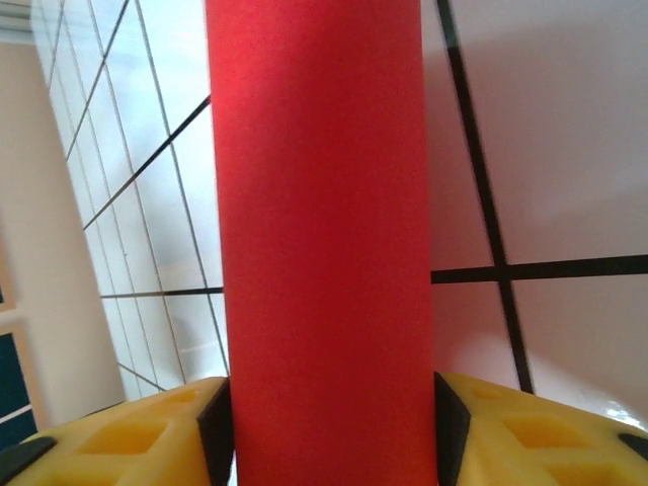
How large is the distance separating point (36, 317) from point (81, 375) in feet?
0.341

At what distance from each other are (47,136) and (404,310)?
69.5 cm

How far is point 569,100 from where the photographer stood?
0.084 m

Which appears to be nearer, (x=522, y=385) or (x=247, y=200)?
(x=247, y=200)

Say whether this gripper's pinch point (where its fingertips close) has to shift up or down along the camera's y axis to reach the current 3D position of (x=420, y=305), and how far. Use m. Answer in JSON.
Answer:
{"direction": "up", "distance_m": 0.024}

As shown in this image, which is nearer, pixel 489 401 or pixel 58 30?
pixel 489 401

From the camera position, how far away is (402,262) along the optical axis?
72mm

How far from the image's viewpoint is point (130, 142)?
32.1cm

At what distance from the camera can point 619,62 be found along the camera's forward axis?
0.251ft

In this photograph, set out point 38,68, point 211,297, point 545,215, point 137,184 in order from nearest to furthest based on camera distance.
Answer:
point 545,215, point 211,297, point 137,184, point 38,68

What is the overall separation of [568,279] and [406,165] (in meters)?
0.051

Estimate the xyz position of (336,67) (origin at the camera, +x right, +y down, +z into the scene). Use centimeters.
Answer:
(0.2, -3.0, 6.6)

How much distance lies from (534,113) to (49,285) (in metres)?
0.661

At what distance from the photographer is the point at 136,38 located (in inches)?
10.43

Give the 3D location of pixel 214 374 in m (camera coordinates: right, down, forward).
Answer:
(-0.078, 0.090, 0.282)

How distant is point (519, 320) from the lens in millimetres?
103

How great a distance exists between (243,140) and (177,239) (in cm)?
23.1

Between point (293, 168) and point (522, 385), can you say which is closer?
point (293, 168)

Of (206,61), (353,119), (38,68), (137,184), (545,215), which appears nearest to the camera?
(353,119)

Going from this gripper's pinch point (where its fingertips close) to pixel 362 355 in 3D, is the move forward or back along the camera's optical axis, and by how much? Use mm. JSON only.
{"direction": "back", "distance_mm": 23}

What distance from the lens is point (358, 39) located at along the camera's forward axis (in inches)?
2.60

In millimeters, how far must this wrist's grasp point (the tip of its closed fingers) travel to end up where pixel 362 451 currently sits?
22

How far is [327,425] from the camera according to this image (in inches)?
2.79

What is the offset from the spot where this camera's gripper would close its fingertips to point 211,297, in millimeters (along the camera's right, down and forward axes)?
(-75, -2, 165)

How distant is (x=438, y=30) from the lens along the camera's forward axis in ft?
0.338

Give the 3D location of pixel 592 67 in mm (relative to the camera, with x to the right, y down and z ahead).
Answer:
(54, -36, 80)

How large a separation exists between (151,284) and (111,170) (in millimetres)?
121
